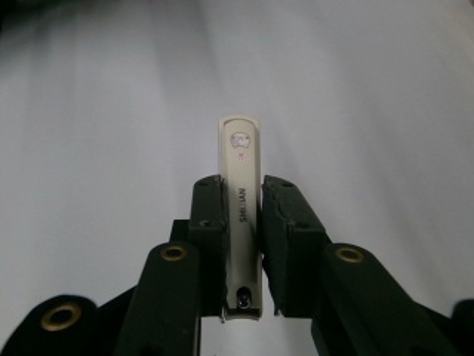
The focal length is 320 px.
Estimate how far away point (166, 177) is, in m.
0.198
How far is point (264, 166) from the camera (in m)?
0.193
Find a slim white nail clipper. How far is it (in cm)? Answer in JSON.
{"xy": [239, 147], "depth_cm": 10.1}
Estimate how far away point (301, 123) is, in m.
0.202
